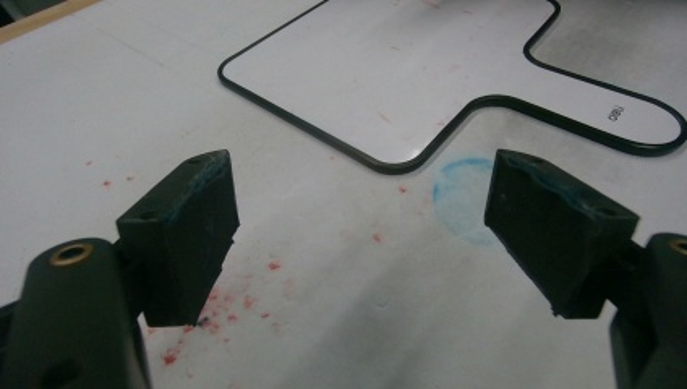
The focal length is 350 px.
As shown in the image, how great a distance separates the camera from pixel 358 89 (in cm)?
21.2

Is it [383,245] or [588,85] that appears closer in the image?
[383,245]

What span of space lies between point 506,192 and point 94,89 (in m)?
0.271

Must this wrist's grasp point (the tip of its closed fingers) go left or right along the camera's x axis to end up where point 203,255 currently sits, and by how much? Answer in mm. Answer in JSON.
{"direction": "left", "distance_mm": 39}

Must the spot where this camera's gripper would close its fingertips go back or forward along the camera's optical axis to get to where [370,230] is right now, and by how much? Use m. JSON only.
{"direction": "forward", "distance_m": 0.048}

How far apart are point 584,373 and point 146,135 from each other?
238mm

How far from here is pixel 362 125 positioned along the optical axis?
0.633 ft

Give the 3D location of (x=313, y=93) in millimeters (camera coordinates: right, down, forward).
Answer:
(-18, -62, 214)

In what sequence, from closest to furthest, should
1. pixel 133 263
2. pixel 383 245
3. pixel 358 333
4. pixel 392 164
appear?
pixel 133 263 < pixel 358 333 < pixel 383 245 < pixel 392 164

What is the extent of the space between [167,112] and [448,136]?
171 millimetres

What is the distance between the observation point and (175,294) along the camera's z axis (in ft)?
0.247

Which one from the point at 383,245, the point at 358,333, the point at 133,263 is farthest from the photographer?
the point at 383,245

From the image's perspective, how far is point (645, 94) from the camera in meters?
0.193

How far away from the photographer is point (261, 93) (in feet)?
0.718

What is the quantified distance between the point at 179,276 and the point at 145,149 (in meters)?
0.155

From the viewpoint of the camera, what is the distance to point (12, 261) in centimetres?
16.2

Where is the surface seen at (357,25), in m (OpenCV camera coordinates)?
(0.010, -0.125, 0.259)

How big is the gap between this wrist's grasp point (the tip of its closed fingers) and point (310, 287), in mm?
58

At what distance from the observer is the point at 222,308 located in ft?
0.460

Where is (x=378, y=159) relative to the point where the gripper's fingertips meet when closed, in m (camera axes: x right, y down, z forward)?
(0.013, -0.013, 0.069)

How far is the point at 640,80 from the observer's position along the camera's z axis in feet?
0.659

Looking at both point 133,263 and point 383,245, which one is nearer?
point 133,263

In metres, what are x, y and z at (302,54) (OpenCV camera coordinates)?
(-0.029, -0.097, 0.242)

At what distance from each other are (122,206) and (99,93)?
114 millimetres

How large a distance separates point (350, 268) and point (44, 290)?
10.3 cm

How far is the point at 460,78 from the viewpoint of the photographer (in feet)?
0.688

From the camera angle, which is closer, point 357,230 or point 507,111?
point 357,230
